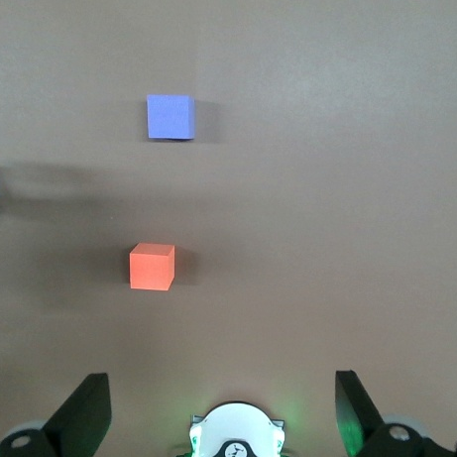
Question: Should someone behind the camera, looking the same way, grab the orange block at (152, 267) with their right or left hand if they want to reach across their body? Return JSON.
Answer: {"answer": "right"}

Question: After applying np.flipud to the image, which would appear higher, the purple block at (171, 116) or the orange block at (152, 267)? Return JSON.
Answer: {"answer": "the orange block"}

